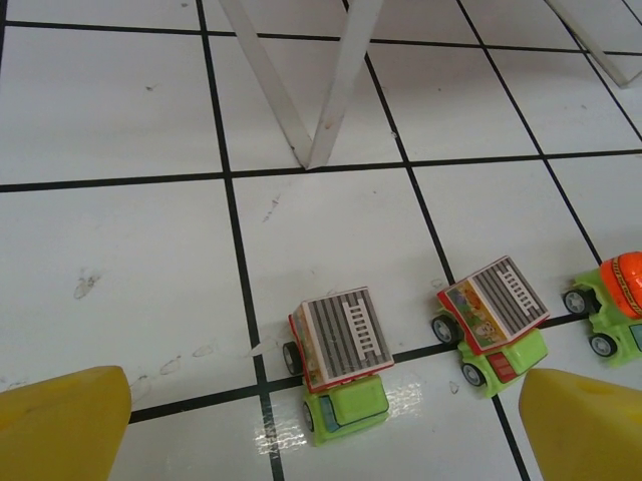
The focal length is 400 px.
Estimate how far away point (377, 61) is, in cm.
25.6
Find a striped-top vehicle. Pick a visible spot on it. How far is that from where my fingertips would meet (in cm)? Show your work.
Where the fingertips would meet: at (325, 387), depth ≈ 9.4 cm
Striped-top vehicle: at (492, 315), depth ≈ 15.1 cm
Ahead = object depth - fingertip depth = 15.1 - 9.4 = 5.7 cm
Right of the fingertips ≈ 6.5 cm
Down from the fingertips ≈ -0.6 cm
Total distance = √(ahead² + right² + down²) = √(5.7² + 6.5² + (-0.6)²) = 8.7 cm
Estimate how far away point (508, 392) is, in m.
0.178
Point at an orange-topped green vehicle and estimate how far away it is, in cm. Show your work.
Position in the image: (605, 293)
Edge pixels: (602, 264), (602, 356)
Span in pixels = 356 - 264 = 92 px
Actual span ≈ 4.6 cm
Distance from the camera = focal length · actual span / span in pixels = 400 · 4.6 / 92 = 20.0 cm
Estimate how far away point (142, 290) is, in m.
0.160
